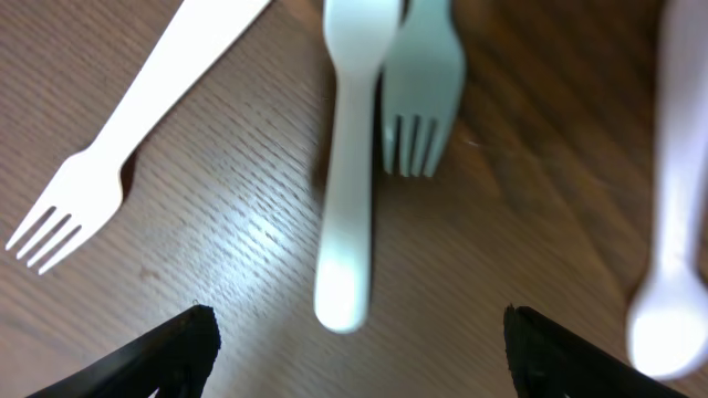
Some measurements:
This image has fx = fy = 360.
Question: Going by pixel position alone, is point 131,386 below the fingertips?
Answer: Yes.

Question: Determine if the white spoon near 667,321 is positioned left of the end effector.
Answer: No.

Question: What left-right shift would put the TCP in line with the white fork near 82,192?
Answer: Left by 112 millimetres.

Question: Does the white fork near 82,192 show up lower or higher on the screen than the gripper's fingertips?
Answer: Higher.

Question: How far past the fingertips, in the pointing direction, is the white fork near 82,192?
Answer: 61 millimetres.

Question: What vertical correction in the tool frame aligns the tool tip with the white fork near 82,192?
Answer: Up by 10 millimetres.

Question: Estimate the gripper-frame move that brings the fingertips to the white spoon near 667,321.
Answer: Right by 131 millimetres, down by 39 millimetres and forward by 41 millimetres.

